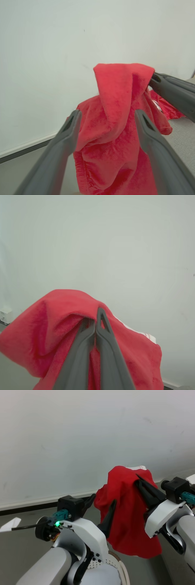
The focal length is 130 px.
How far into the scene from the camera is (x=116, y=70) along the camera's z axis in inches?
5.02

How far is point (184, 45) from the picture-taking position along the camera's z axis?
1085mm

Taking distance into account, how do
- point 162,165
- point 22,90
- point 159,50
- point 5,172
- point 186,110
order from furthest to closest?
point 159,50 > point 5,172 > point 22,90 > point 186,110 > point 162,165

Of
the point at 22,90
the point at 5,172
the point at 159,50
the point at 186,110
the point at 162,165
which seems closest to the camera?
the point at 162,165

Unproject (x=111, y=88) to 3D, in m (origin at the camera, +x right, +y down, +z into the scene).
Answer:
(0.013, -0.008, 0.119)

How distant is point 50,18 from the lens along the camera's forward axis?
0.49m

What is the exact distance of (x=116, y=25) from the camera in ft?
2.13

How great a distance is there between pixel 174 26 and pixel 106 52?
1.888 ft

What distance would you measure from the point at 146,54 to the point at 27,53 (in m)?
0.70

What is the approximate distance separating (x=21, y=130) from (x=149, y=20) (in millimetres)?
900

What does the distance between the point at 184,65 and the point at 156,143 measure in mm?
1488

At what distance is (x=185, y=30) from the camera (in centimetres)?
98.5

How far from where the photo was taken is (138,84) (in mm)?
128

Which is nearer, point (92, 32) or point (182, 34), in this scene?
point (92, 32)

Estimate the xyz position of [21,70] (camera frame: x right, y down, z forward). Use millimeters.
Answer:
(-291, -105, 524)

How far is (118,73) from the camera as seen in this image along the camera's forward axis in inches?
4.95

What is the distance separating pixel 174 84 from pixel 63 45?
527 mm

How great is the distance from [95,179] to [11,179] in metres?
0.68

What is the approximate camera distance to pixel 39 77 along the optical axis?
0.58 meters

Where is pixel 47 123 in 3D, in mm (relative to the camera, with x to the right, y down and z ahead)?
(-264, 139, 709)

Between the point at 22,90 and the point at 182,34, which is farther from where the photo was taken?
the point at 182,34

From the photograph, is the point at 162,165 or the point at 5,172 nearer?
the point at 162,165

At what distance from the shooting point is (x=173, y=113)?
49.1cm
